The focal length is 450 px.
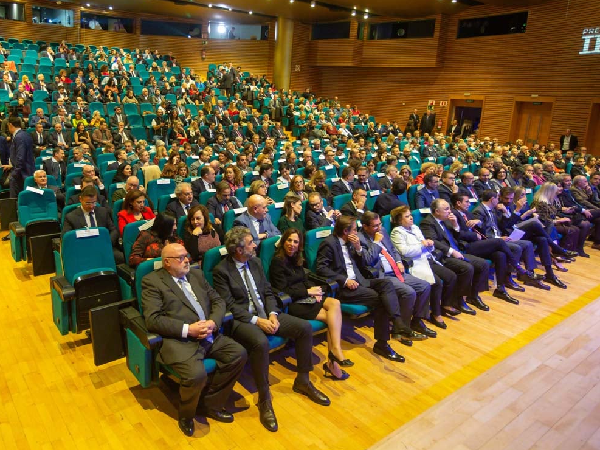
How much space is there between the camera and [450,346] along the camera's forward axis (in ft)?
11.6

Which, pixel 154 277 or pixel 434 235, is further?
pixel 434 235

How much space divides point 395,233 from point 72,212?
8.86ft

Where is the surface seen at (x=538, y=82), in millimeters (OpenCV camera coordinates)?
(6823, -4081, 13156)

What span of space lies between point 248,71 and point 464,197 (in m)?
16.2

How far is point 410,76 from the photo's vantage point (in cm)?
1659

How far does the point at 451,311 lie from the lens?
4.12 m

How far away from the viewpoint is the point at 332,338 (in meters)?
3.02

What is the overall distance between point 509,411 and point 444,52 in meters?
15.0

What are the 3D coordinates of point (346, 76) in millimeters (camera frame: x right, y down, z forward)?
(1935, -6150, 18825)

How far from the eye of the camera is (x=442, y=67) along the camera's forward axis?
51.2ft

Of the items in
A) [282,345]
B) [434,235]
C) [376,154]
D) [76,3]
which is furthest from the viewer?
[76,3]

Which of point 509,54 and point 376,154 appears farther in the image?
point 509,54

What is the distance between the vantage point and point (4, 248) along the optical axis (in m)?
4.85

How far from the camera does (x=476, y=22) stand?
14.5 meters

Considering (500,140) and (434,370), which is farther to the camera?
(500,140)

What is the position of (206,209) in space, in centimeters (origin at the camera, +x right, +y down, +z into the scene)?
(-75, -12, 360)

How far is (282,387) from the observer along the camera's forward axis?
2.91 meters

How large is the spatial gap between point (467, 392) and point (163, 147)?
5.55m

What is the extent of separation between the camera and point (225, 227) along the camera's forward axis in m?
4.07

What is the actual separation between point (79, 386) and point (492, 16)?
15.2 meters

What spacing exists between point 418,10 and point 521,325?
1339 centimetres

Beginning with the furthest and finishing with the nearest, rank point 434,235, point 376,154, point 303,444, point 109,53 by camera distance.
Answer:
point 109,53
point 376,154
point 434,235
point 303,444
